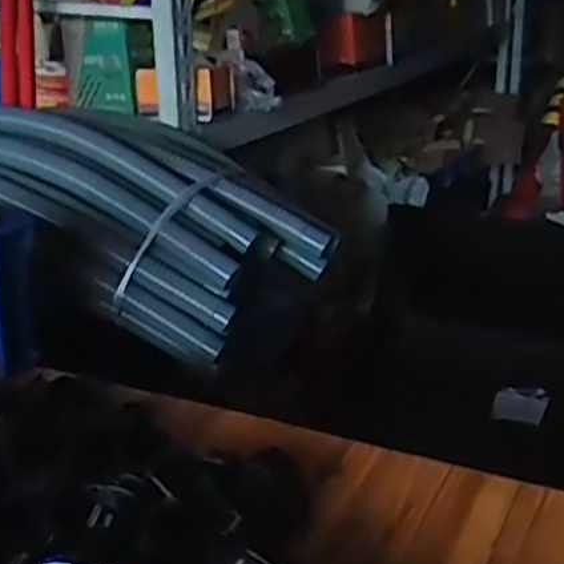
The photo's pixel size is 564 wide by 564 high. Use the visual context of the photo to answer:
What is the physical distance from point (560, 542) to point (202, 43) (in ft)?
2.90

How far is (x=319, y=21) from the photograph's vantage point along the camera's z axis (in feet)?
4.54

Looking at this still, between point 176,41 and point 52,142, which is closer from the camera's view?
point 52,142

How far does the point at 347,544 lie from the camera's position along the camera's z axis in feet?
1.60

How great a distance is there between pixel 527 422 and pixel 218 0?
809mm

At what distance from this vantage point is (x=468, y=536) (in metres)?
0.50

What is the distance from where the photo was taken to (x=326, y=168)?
1585 millimetres

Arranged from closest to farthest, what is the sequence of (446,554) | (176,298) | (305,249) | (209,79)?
(446,554) < (176,298) < (305,249) < (209,79)

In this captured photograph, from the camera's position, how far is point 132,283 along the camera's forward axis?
85.4 cm

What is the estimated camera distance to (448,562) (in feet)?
1.59

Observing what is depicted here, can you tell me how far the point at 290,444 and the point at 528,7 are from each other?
1.98 meters

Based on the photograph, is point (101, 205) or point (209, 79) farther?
point (209, 79)

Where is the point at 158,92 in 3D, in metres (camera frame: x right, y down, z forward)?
(-0.159, -0.247, 1.093)

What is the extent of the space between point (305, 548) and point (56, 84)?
3.021 ft

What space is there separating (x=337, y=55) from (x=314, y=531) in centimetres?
117.9

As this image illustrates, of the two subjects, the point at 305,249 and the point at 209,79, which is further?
the point at 209,79

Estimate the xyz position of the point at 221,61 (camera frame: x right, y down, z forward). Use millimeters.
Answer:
(-86, -316, 1198)

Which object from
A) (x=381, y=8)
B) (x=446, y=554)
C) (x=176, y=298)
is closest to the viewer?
(x=446, y=554)

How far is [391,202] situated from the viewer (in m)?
1.77

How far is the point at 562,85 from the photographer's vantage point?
2682 mm

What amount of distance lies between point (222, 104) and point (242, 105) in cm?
3.8

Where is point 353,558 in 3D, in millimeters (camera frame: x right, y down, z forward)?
(40, 155, 472)

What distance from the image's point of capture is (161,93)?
1087mm
